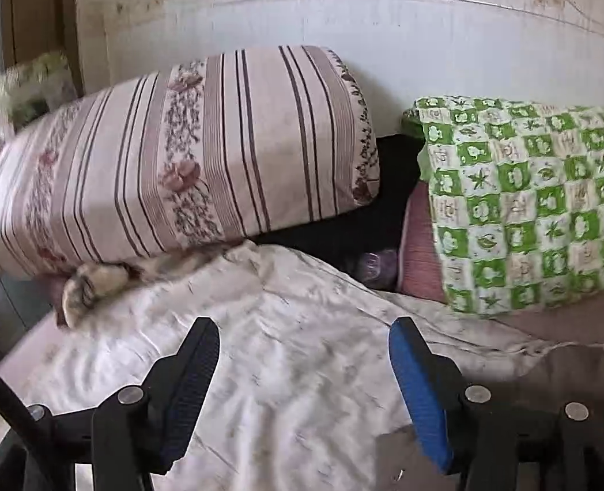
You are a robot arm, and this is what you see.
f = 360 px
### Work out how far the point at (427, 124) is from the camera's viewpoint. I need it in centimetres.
46.9 cm

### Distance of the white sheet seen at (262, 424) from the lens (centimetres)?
36.6 cm

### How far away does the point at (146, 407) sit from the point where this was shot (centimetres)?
7.1 cm

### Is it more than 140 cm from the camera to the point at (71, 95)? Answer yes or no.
no

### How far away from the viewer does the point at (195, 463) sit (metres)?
0.318 m

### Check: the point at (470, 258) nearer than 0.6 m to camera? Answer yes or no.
yes

